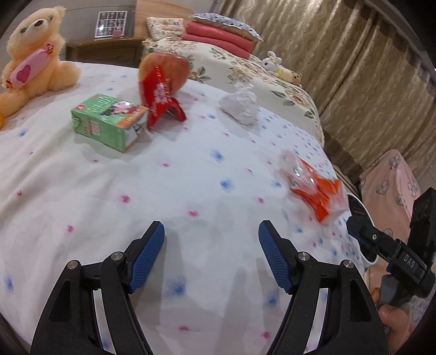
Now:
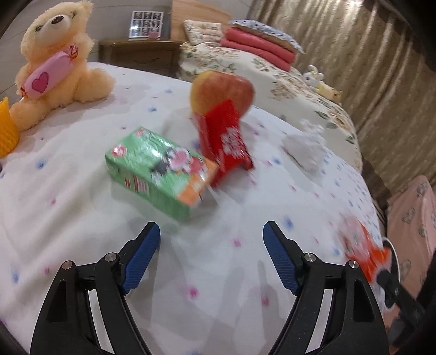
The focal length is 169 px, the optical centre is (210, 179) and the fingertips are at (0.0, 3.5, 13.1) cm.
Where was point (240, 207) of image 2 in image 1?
[172, 142]
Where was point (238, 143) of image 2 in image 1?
[164, 93]
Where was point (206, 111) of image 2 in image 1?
[144, 77]
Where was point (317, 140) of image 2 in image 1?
[248, 95]
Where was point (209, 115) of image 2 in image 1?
[145, 79]
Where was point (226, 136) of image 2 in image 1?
[156, 91]
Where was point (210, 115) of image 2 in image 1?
[146, 79]
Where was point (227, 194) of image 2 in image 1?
[161, 134]
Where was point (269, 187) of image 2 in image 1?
[200, 132]
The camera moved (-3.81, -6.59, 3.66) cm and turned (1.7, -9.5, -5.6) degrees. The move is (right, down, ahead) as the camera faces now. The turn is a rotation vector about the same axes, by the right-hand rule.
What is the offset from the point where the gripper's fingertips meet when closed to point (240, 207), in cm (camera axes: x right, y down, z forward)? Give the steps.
Match in image 1: (172, 142)
Lens distortion: small
Corrected for the turn = (172, 142) rotated by (-1.7, 9.5, 5.6) degrees = (204, 146)
Disparity in y = 146 − 207 = -61 px
Pixels from centre = 146 − 179 = -33 px
Depth = (focal length × move down − pixels from centre × move ahead) ÷ disparity = (169 × (-6.59) − (-33) × 3.66) ÷ (-61) = (-1113.71 − (-120.78)) ÷ (-61) = -992.93 ÷ (-61) = 16.3 cm
Right of the camera = (x − centre x) × depth ÷ focal length = (240 − 210) × 16.3 ÷ 169 = 2.9 cm
Down from the camera = (y − centre y) × depth ÷ focal length = (207 − 179) × 16.3 ÷ 169 = 2.7 cm
From the fingertips = (right, down, depth) − fingertips = (2.9, 2.7, 16.3) − (0.0, 3.5, 13.1) = (2.9, -0.8, 3.2) cm
Would closing now pinch that exact spot? no
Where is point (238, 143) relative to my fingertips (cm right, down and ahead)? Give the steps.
Match in image 1: (164, 93)
Lens distortion: too large to triangulate
Estimated depth ≈ 14.5 cm
Right of the camera = (x − centre x) × depth ÷ focal length = (238 − 210) × 14.5 ÷ 169 = 2.4 cm
Down from the camera = (y − centre y) × depth ÷ focal length = (143 − 179) × 14.5 ÷ 169 = -3.1 cm
From the fingertips = (right, down, depth) − fingertips = (2.4, -3.1, 14.5) − (0.0, 3.5, 13.1) = (2.4, -6.6, 1.4) cm
Would closing now pinch that exact spot? no
